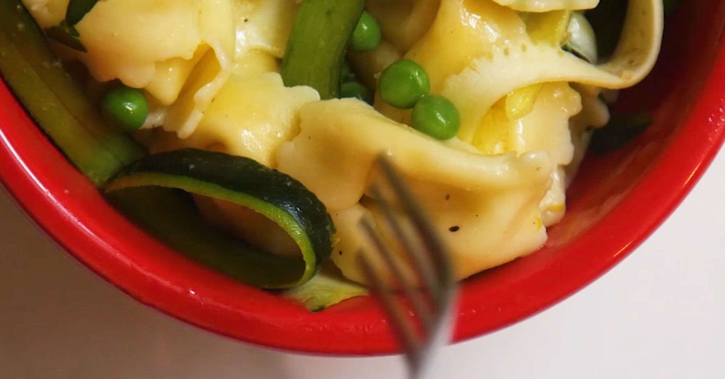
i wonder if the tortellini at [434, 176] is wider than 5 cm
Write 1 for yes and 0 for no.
0
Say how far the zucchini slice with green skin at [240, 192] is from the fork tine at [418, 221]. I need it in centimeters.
3.6 cm.
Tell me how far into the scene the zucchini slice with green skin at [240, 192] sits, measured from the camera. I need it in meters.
0.169 m.
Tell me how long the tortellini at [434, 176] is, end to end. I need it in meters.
0.046 m.
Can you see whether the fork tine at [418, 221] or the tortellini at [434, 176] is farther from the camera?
The tortellini.
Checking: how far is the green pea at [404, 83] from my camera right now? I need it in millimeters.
187 mm.
